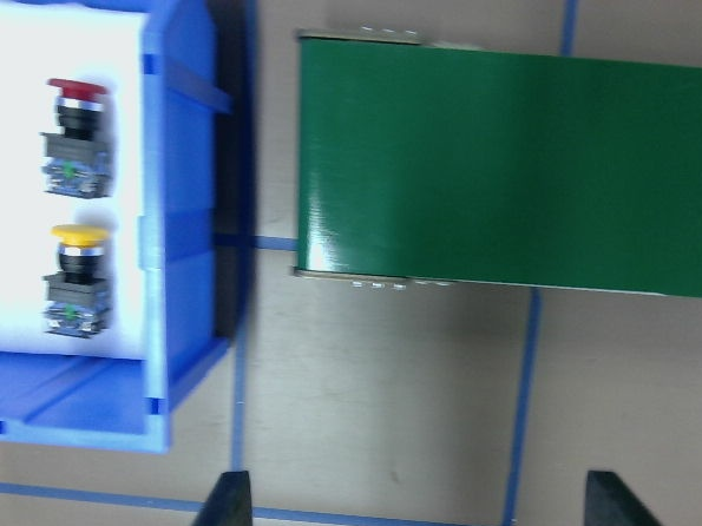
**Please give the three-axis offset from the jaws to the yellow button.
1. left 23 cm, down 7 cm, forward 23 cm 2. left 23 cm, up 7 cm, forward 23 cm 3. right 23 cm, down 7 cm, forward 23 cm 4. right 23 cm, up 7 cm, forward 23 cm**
2. left 23 cm, up 7 cm, forward 23 cm

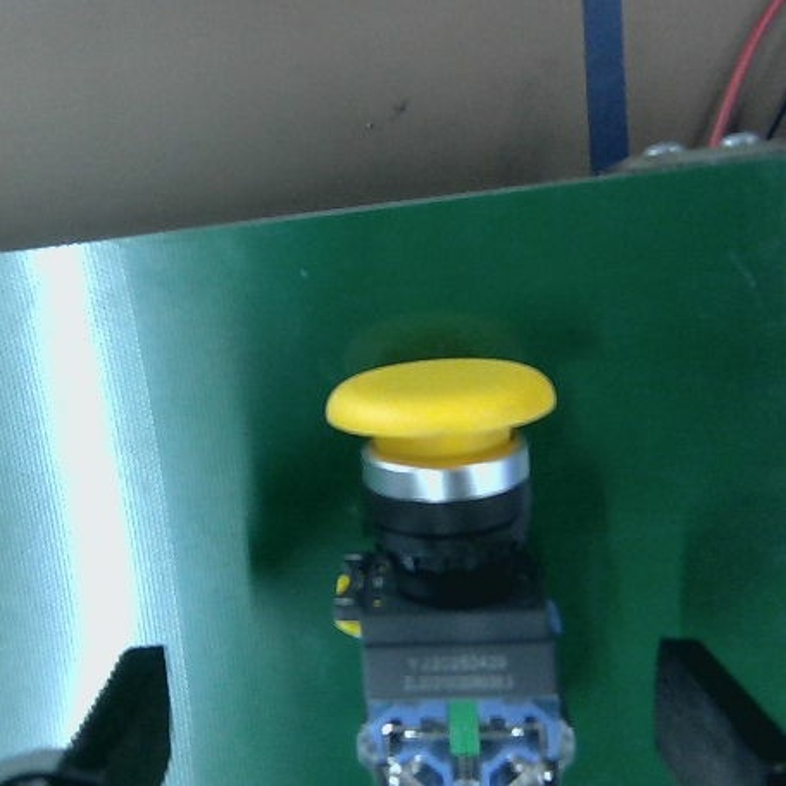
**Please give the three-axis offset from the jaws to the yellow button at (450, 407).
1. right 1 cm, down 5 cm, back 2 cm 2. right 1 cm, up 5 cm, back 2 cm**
2. right 1 cm, up 5 cm, back 2 cm

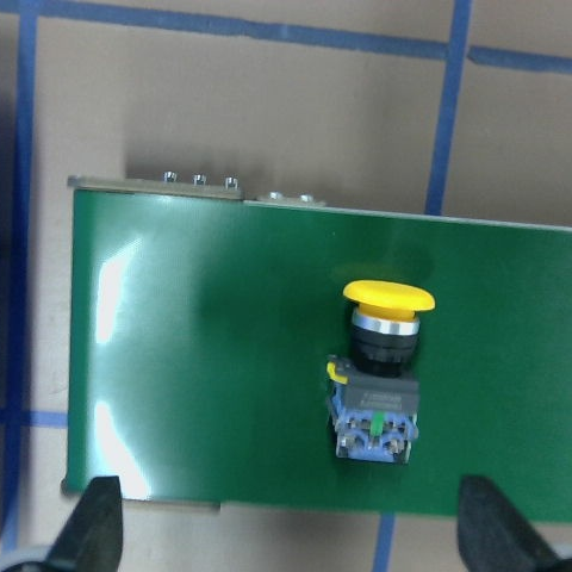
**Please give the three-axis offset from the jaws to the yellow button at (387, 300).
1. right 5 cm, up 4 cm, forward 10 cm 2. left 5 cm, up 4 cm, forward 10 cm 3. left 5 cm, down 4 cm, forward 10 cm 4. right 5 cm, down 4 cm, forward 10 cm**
1. right 5 cm, up 4 cm, forward 10 cm

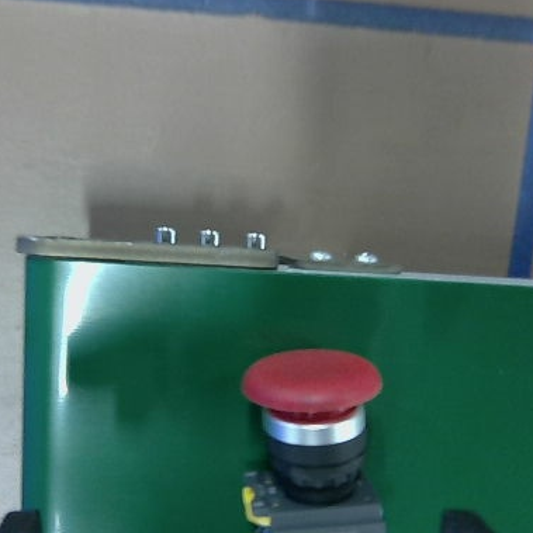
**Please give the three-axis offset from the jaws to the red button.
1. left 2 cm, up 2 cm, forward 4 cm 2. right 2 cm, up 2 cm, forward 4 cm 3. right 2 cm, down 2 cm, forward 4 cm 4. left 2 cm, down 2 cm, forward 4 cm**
2. right 2 cm, up 2 cm, forward 4 cm

